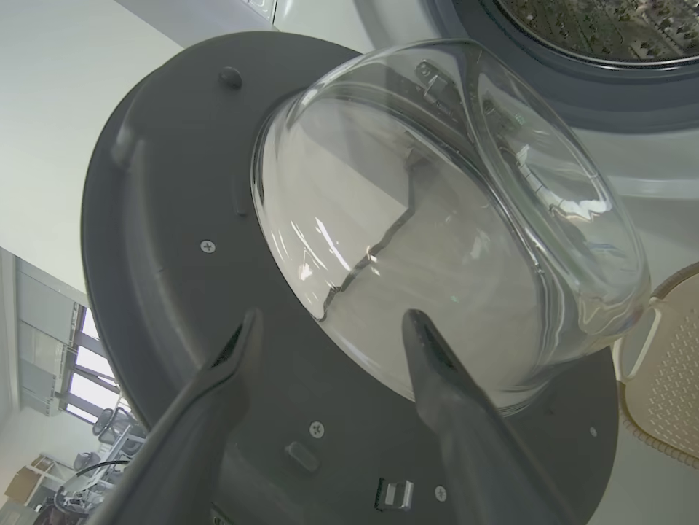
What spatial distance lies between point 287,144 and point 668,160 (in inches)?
15.50

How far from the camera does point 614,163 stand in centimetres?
40.4

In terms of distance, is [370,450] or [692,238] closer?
[370,450]

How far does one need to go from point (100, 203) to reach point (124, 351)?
0.07 meters

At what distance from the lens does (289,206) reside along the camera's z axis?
180mm

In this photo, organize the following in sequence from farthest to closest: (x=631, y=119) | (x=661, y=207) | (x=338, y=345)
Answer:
(x=661, y=207)
(x=631, y=119)
(x=338, y=345)

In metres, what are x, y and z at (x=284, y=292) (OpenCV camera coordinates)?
(-0.031, 0.014, 0.169)

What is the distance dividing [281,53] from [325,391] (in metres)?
0.22

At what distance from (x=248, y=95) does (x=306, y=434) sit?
0.19 m

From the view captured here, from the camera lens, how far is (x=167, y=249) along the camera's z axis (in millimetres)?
149

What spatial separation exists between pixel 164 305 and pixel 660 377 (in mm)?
513

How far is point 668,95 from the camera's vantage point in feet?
1.04

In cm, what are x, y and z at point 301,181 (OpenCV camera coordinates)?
(-2.4, -4.2, 18.4)

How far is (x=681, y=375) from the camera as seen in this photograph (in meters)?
0.42

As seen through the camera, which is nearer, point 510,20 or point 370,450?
point 370,450

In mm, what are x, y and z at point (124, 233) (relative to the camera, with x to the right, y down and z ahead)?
(-100, -13, 152)

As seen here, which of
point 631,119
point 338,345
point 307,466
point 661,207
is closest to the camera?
point 307,466

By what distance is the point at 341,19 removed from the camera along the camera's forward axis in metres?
0.40

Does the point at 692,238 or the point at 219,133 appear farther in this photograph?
the point at 692,238

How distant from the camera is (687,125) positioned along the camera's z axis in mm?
307

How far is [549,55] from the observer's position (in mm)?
375

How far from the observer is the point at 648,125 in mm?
327

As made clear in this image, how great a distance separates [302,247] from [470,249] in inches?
3.46
